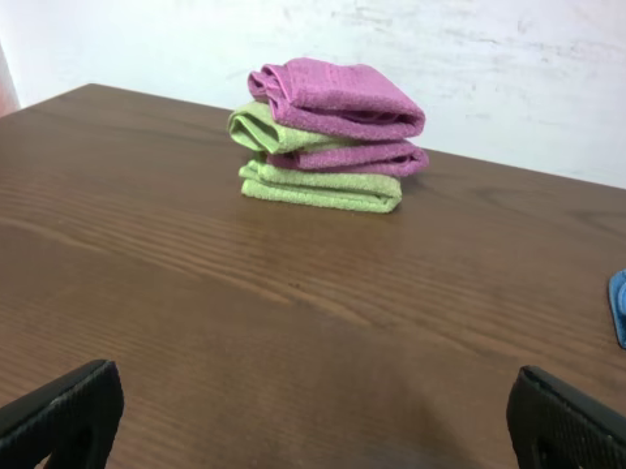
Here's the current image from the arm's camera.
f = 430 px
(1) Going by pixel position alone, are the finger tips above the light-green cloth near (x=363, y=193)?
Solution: No.
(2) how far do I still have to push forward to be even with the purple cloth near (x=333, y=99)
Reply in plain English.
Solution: 31.2 centimetres or so.
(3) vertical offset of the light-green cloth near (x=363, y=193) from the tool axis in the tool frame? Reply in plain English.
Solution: You'd move 7.8 centimetres down.
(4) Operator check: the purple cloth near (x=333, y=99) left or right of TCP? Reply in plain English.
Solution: From what I can see, right.
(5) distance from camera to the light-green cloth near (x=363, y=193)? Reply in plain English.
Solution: Estimated at 42.7 centimetres.
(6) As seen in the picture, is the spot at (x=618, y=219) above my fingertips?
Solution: Yes.
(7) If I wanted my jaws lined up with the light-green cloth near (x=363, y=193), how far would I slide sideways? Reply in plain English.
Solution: 5.0 centimetres right.
